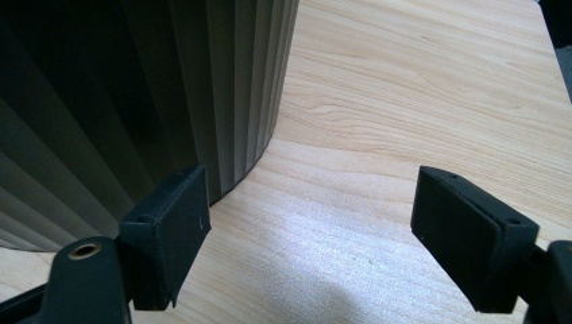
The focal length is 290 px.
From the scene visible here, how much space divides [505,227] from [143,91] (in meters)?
0.089

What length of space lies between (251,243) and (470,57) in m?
0.247

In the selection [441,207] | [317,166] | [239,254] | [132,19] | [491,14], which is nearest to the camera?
[132,19]

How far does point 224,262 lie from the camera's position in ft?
0.428

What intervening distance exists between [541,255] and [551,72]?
10.74 inches

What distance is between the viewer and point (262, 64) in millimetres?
107

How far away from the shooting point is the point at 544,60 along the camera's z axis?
0.261 m

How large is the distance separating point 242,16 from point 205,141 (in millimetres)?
44

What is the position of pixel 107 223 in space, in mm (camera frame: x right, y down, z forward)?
(-58, 20, 94)

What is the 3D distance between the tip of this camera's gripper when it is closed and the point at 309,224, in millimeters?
41

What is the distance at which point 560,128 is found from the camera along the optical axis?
207 millimetres

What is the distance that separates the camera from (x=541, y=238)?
15.2 cm

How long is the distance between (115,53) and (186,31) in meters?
0.017

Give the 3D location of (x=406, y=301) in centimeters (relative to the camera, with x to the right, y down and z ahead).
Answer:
(5.3, 6.1, 12.7)

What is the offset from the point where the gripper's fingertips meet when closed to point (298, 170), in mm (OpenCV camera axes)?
(-1, -2, 52)

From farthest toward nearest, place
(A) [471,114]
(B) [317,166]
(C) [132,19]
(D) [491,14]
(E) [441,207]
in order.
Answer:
(D) [491,14] > (A) [471,114] > (B) [317,166] > (E) [441,207] > (C) [132,19]

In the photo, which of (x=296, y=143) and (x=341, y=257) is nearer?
(x=341, y=257)

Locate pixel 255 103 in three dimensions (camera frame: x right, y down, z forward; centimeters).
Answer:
(-1.2, -2.4, 11.9)

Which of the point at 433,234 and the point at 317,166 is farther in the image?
the point at 317,166

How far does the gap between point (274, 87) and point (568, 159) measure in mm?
199

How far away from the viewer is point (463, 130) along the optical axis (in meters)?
0.196

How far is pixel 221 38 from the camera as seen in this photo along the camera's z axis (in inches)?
3.19

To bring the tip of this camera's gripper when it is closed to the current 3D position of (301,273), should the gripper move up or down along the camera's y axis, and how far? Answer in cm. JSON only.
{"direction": "down", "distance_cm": 4.3}

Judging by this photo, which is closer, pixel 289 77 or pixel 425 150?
pixel 425 150

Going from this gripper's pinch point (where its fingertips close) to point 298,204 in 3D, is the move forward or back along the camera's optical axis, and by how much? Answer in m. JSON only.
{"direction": "forward", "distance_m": 0.039}

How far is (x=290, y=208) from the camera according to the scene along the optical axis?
5.88 inches

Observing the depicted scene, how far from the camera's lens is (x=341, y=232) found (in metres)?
0.144
